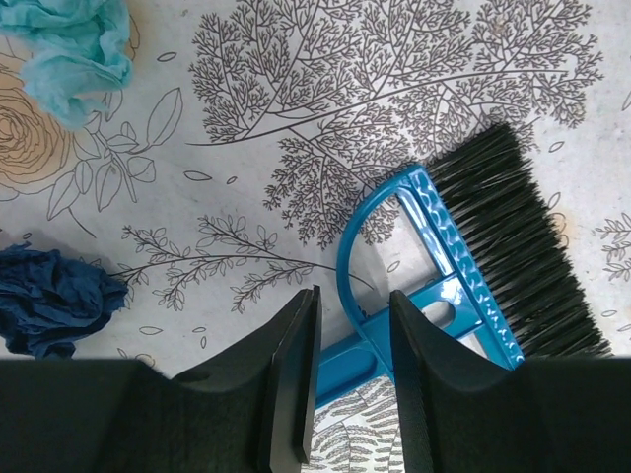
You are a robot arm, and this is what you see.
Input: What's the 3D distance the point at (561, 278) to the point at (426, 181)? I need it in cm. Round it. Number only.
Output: 7
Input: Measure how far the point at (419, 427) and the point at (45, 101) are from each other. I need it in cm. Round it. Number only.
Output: 11
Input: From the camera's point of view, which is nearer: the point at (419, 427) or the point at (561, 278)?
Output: point at (419, 427)
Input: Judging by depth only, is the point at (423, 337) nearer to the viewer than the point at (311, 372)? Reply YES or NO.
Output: YES
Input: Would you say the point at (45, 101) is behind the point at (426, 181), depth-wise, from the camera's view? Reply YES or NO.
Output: NO
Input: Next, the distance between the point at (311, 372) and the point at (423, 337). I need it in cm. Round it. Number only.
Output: 4
